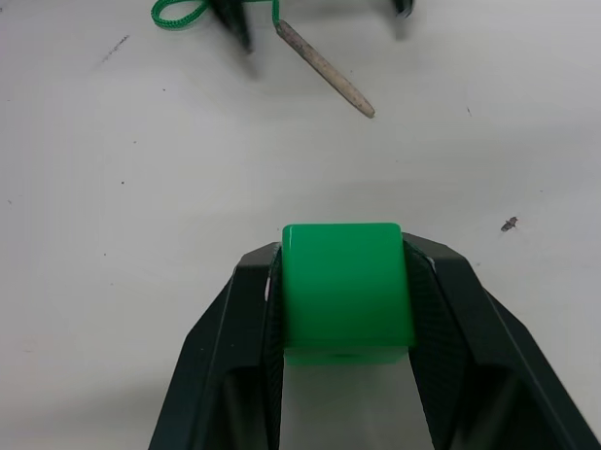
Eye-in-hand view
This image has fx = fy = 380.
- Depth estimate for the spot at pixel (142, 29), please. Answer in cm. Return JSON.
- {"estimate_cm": 14.7}
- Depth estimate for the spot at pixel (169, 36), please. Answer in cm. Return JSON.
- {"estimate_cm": 14.6}
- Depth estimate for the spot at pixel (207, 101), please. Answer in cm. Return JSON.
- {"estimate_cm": 13.4}
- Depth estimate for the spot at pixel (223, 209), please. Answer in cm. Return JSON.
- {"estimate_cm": 11.8}
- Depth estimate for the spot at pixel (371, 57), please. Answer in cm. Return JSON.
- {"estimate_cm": 14.7}
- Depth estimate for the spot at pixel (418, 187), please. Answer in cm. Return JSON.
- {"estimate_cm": 12.5}
